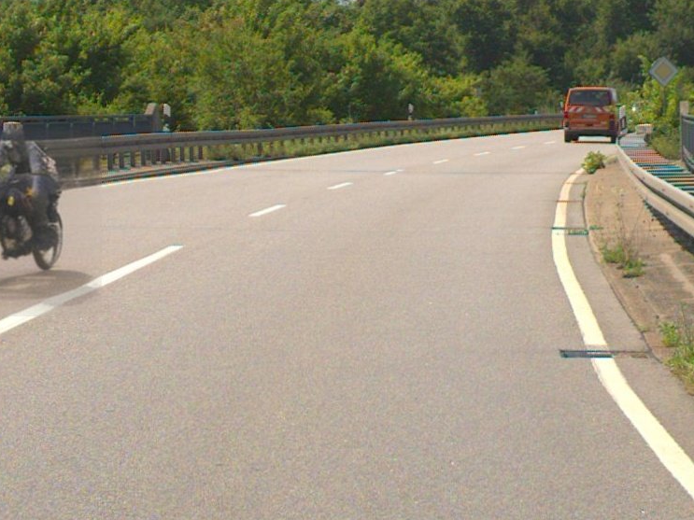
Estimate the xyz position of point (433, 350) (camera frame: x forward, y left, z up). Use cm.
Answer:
(1889, -51, -53)

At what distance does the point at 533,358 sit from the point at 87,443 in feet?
16.9

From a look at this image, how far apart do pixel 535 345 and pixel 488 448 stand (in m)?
5.43

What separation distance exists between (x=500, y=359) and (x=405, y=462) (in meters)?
4.96

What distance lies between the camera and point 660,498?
1217 cm

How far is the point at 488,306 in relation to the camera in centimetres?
2253

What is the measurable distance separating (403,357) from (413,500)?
6.50 m

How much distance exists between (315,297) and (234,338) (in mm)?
4010

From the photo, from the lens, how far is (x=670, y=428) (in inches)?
576

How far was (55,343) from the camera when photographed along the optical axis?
19.1 m

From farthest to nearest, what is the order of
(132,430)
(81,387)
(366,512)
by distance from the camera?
(81,387) → (132,430) → (366,512)

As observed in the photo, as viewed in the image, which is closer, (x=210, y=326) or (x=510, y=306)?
(x=210, y=326)

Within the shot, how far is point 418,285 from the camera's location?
25020mm

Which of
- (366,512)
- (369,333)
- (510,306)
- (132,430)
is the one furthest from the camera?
(510,306)

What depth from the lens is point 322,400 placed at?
15.9 meters

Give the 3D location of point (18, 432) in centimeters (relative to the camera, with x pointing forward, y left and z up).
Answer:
(1418, 145, -76)

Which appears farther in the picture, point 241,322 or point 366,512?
point 241,322

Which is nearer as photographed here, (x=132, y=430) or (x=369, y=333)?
(x=132, y=430)

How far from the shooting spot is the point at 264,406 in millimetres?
15500

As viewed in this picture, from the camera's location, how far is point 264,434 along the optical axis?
564 inches

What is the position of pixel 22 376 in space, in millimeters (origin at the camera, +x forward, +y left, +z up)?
(16988, 1715, -613)

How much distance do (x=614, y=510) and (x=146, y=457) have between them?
93.0 inches

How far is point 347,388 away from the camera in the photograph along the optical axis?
16.6 m
